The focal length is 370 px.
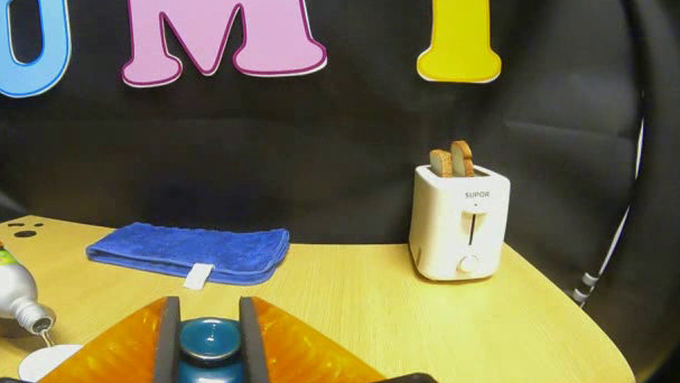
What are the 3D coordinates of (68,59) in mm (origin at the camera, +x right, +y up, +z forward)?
(-547, 310, 542)

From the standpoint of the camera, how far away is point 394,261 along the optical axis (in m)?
0.614

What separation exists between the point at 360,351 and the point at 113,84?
674 mm

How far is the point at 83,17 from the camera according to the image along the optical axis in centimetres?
51.1

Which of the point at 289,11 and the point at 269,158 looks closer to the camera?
the point at 289,11

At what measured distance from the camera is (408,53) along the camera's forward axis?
0.557 metres

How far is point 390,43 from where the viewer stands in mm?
552

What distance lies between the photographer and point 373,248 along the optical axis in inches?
26.82

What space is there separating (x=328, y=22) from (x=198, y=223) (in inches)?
19.86

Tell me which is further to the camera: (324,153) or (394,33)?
(324,153)

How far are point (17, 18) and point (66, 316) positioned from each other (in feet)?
2.553

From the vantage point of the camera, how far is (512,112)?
1.942 feet

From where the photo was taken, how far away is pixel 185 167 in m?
0.646

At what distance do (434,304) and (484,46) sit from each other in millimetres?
451

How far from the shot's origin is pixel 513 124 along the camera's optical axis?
600mm

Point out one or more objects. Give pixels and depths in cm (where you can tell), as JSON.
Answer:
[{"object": "wooden table", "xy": [452, 337], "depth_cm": 37.7}, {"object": "teacup", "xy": [45, 362]}, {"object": "folded blue towel", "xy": [188, 251], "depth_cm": 60.2}, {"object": "white toaster", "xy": [459, 220], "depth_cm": 47.5}, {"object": "teal lid", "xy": [208, 354], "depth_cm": 10.1}]

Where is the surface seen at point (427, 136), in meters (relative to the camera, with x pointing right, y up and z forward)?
(0.159, 0.103, 0.621)
